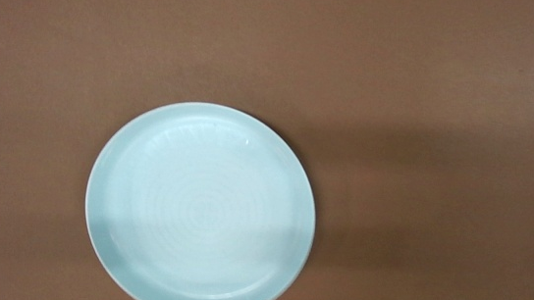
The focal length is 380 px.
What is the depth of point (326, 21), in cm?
29.7
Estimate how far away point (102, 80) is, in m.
0.299
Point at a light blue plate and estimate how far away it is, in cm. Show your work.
Position in the image: (199, 203)
Edges: (85, 210), (314, 210)
Apparent size = 314 - 85 = 229 px
Real size ~ 18.5 cm
Distance from the camera = focal length * real size / apparent size = 380 * 18.5 / 229 = 30.7 cm
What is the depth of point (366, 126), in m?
0.318
